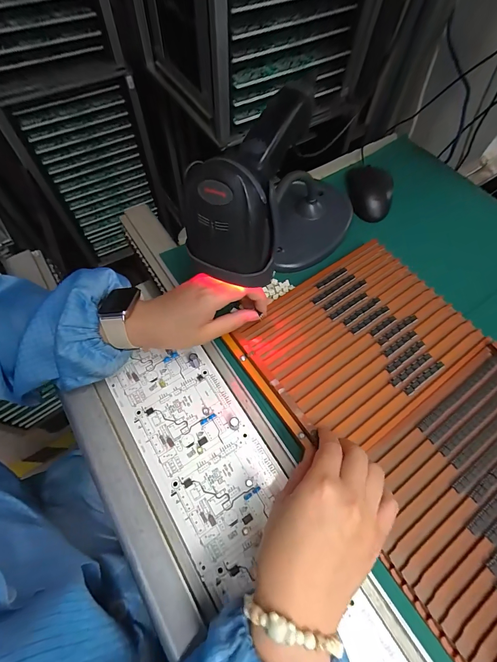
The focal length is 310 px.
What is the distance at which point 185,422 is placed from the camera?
0.339 meters

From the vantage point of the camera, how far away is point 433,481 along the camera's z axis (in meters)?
0.288

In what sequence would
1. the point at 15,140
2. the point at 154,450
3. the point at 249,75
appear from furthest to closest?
1. the point at 15,140
2. the point at 249,75
3. the point at 154,450

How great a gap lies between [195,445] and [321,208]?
364mm

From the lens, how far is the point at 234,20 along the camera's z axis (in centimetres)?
52.5

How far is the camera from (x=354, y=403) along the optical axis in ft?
1.039

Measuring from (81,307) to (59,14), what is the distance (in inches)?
36.58

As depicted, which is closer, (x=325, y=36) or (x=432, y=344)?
(x=432, y=344)

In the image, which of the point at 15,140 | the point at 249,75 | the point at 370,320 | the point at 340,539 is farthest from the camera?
the point at 15,140

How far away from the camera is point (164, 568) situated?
0.273 meters

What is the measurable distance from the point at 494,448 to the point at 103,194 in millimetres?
1177

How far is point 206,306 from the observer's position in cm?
28.4

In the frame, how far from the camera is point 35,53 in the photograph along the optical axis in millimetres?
723

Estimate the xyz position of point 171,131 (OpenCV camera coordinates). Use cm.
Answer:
(-22.5, -57.9, 90.1)

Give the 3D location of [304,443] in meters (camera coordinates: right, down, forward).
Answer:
(0.055, 0.111, 0.305)

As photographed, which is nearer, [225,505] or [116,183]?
[225,505]

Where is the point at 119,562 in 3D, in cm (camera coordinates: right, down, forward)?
(-14.4, 25.9, 34.7)

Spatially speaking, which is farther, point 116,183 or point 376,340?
point 116,183

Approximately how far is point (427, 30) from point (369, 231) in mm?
313

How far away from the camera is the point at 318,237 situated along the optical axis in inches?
17.08

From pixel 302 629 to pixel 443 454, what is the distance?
0.654 ft

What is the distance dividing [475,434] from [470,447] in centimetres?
1.6

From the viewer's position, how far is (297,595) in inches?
7.48
